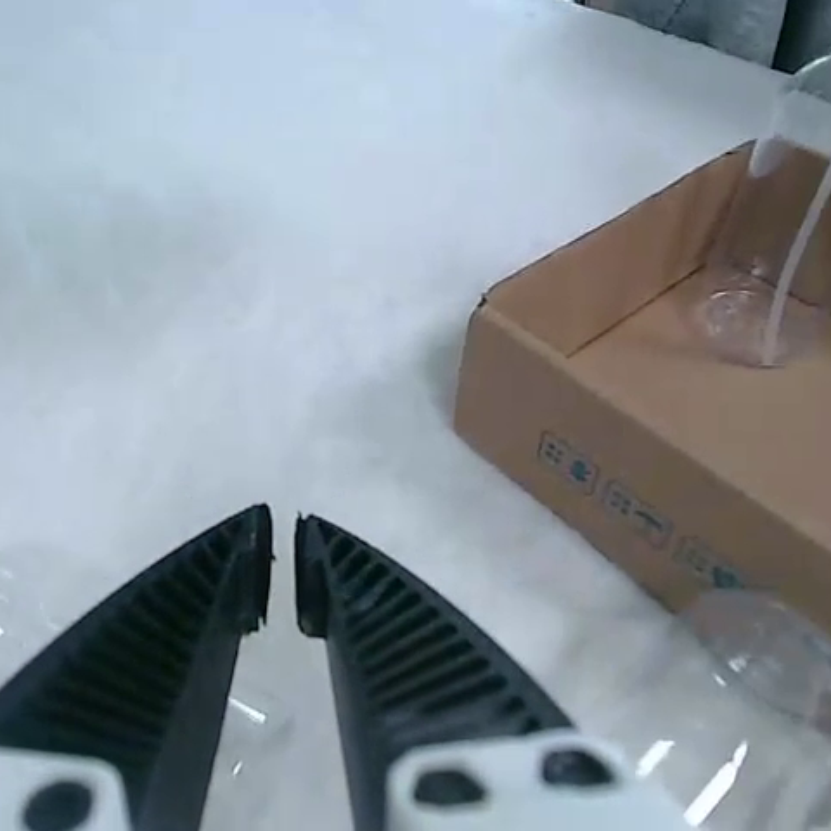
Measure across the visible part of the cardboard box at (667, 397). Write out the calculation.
True size ≈ 13.3 cm
Edge pixels: (571, 242), (799, 608)
Size in the image = √((799 - 571)² + (608 - 242)²) = 431 px
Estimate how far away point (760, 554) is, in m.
0.196
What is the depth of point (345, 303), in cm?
31.9
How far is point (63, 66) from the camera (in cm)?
45.7
